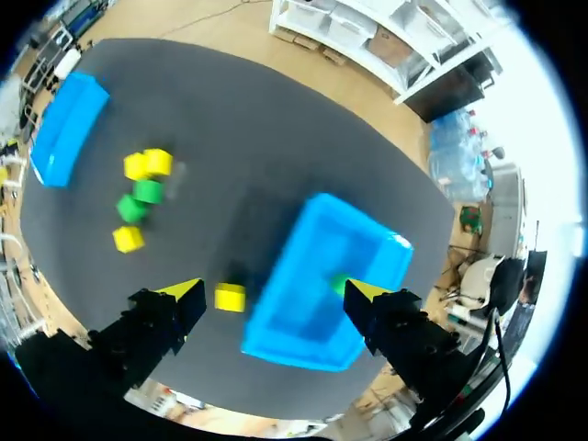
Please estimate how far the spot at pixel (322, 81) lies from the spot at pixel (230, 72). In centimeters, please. 106.8
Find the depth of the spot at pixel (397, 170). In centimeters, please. 30.5
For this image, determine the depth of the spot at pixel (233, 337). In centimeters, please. 26.7
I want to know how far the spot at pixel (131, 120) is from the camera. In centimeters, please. 23.6
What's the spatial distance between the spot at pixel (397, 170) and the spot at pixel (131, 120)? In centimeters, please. 49.0
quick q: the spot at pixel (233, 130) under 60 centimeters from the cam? yes
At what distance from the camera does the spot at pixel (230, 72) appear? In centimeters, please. 26.0
